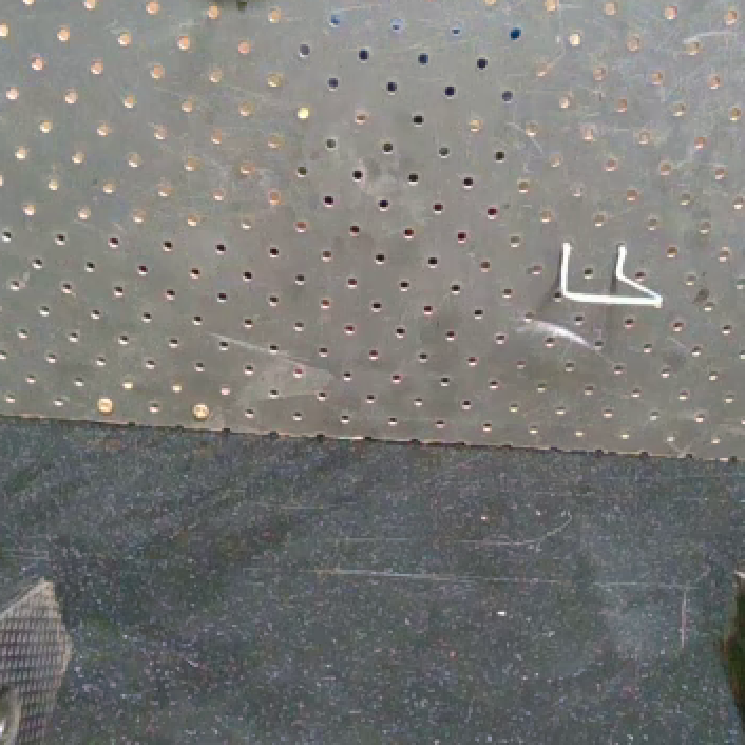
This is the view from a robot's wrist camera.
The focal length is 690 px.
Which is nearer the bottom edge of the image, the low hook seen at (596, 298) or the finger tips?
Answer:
The finger tips
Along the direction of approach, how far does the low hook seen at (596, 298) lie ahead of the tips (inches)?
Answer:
10.0 in
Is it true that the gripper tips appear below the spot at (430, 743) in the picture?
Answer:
No
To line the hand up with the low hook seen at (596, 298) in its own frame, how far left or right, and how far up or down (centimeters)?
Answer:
Right: 9.3 cm / down: 4.7 cm
